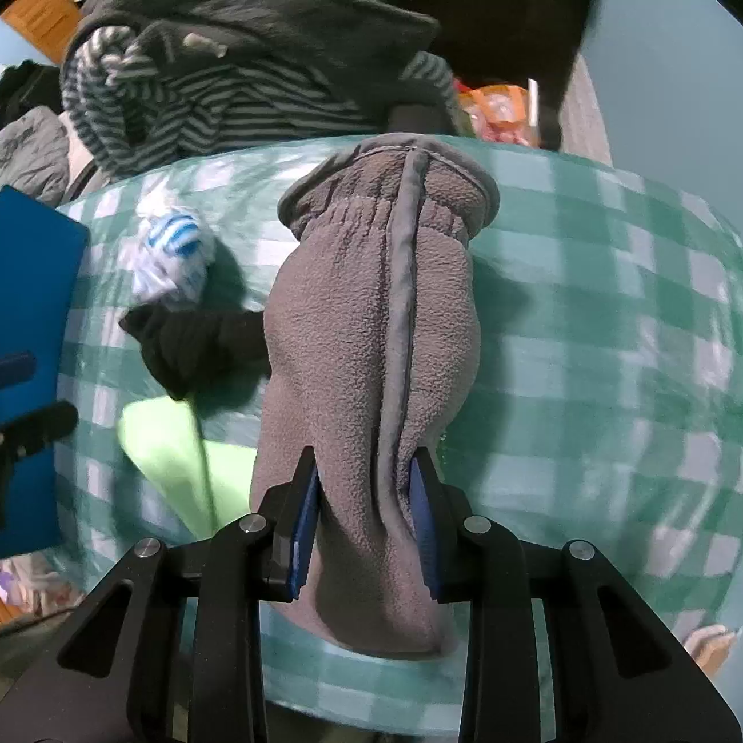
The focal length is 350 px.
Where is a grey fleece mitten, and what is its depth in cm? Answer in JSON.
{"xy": [372, 323], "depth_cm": 11.1}
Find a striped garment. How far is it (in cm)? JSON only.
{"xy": [140, 119], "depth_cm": 33.4}
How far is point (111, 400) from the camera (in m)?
0.208
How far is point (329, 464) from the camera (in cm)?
10.4
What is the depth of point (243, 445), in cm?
18.4
